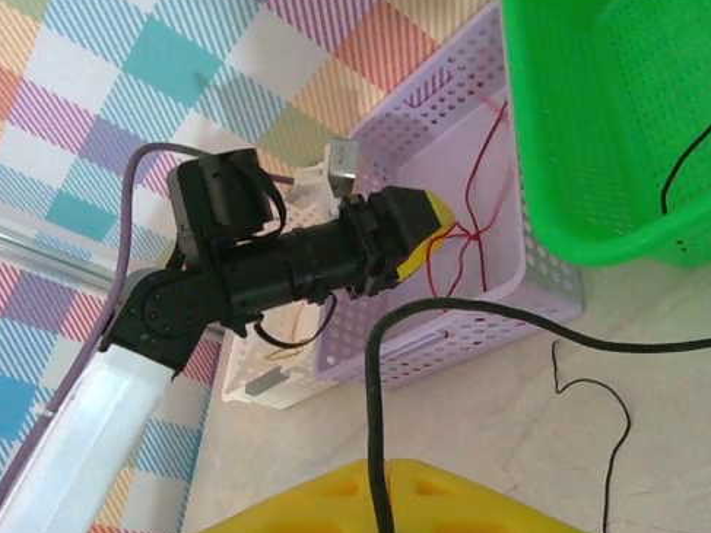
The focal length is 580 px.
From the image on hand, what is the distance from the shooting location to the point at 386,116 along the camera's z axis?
684 millimetres

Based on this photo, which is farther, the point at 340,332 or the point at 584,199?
the point at 340,332

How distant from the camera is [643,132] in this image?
44.1cm

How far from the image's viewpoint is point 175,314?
388 mm

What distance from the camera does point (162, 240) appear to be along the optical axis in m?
0.928

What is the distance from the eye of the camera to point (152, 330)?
15.03 inches

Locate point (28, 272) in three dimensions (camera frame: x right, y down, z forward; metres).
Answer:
(-0.532, 0.010, 0.949)

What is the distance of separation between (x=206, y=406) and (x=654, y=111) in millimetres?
863

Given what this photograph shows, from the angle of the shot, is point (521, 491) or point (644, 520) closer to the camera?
point (644, 520)

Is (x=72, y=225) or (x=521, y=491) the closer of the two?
(x=521, y=491)

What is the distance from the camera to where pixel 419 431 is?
516 mm

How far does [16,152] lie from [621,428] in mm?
809

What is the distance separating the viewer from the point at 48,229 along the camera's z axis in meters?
0.928

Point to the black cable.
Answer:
[374,361]

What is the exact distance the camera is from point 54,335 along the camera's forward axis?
36.55 inches

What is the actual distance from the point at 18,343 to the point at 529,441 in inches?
31.50

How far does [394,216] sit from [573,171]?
137mm

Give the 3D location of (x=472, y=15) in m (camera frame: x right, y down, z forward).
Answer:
(0.121, -0.260, 0.591)
